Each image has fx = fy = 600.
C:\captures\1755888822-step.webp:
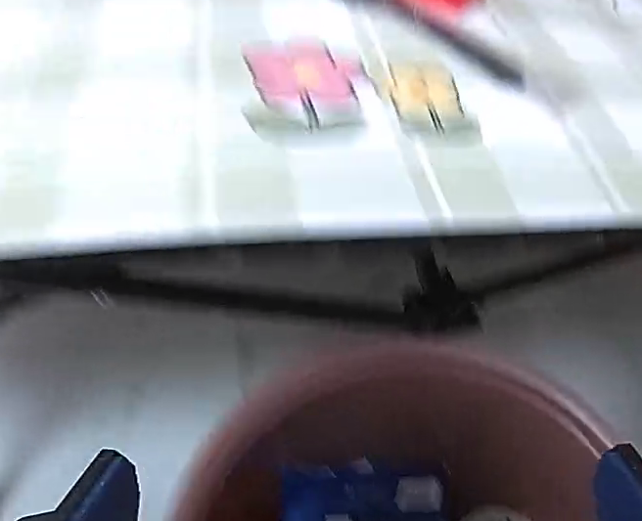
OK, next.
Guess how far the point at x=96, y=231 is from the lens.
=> Relative to the camera, the point at x=96, y=231 sits at a depth of 15.0 centimeters.
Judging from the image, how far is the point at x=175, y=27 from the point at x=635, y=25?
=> The point at x=175, y=27 and the point at x=635, y=25 sit about 24.3 centimeters from each other.
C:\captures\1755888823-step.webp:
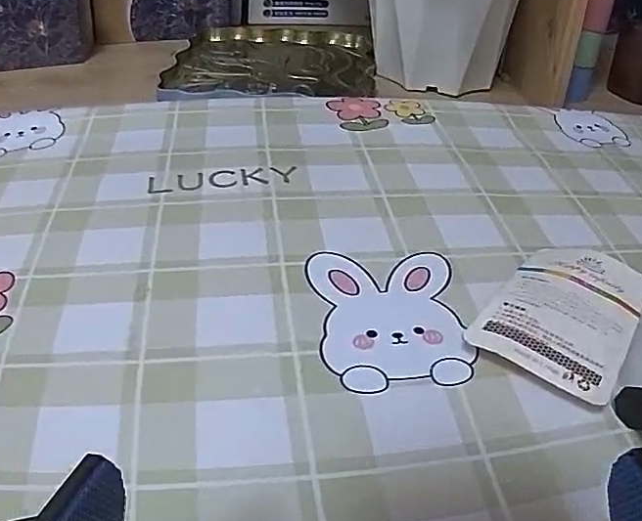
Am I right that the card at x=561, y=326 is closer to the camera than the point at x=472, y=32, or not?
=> yes
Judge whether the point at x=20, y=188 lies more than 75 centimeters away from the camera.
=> no
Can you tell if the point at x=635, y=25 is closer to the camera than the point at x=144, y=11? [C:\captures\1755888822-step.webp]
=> no
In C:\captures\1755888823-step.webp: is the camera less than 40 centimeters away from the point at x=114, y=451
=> yes
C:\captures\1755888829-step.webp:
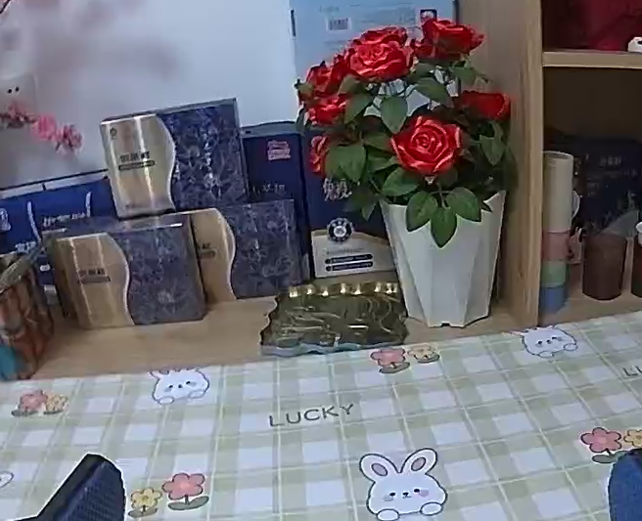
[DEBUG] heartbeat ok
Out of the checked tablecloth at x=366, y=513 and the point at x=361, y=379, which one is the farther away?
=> In this photo, of the checked tablecloth at x=366, y=513 and the point at x=361, y=379, the more distant one is the point at x=361, y=379.
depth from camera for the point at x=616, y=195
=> The scene depth at the point at x=616, y=195 is 103.6 centimeters.
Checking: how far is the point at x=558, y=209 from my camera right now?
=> The camera's distance to the point at x=558, y=209 comes out to 79.2 centimeters.
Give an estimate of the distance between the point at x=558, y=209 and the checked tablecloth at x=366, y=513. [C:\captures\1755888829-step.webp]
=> The straight-line distance between the point at x=558, y=209 and the checked tablecloth at x=366, y=513 is 51.3 centimeters.
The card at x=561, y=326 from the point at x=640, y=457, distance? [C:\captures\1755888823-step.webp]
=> Measured point to point, the card at x=561, y=326 and the point at x=640, y=457 are 16.5 centimeters apart.
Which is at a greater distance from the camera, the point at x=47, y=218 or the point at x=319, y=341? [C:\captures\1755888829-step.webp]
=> Of the point at x=47, y=218 and the point at x=319, y=341, the one farther from the camera is the point at x=47, y=218.
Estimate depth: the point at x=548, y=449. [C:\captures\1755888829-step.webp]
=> Measured from the camera, the point at x=548, y=449 is 53.4 centimeters away.
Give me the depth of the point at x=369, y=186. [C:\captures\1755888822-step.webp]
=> The point at x=369, y=186 appears at a camera distance of 17.2 centimeters.
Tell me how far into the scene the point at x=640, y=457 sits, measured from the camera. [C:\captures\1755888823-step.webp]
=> From where the picture was taken, the point at x=640, y=457 is about 9.7 centimeters away.
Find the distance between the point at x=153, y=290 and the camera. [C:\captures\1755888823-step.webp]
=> The distance between the lens and the point at x=153, y=290 is 28.2 centimeters.
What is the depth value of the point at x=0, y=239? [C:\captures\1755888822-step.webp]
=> The z-distance from the camera to the point at x=0, y=239 is 14.5 centimeters.
